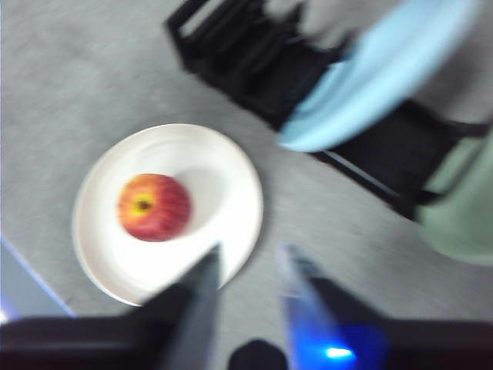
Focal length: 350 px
Could a parallel gripper set to 10 cm close around the apple?
Answer: yes
The light blue plate @ <394, 58> and the apple @ <155, 204>: distance? Roughly is fine.
Answer: about 23 cm
